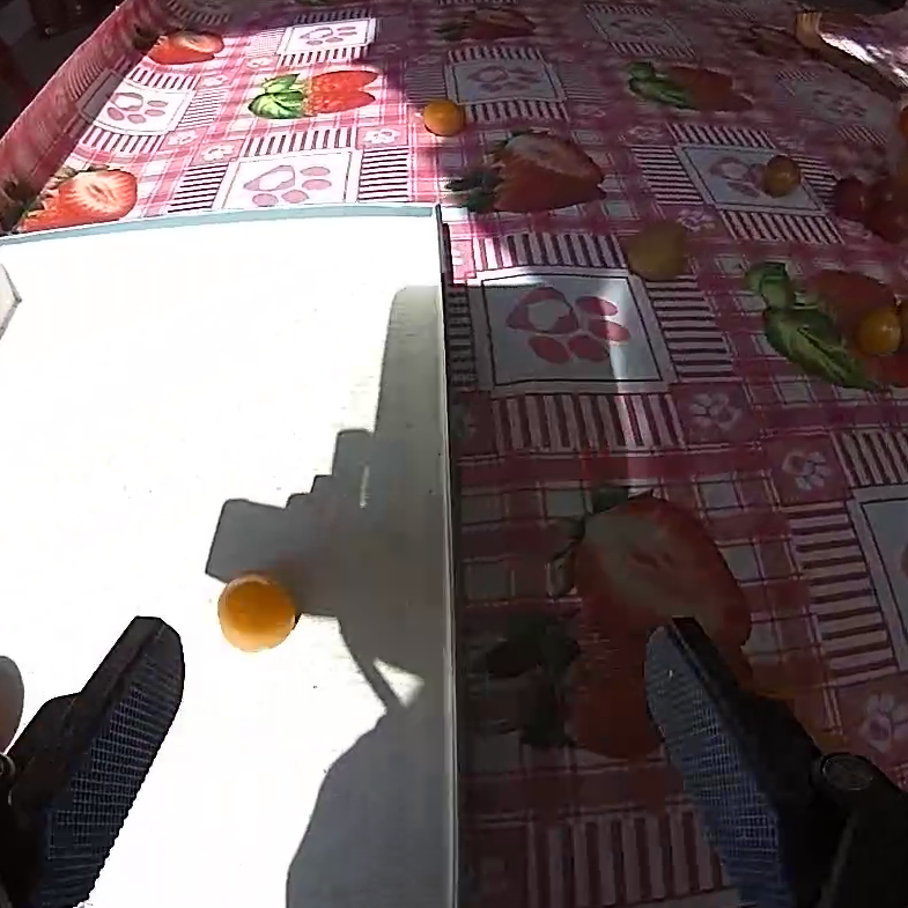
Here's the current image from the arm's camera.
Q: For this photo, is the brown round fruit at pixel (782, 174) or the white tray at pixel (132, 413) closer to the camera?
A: white tray
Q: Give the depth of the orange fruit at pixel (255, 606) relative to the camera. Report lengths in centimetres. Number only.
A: 19
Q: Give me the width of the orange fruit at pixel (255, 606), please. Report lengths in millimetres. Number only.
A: 21
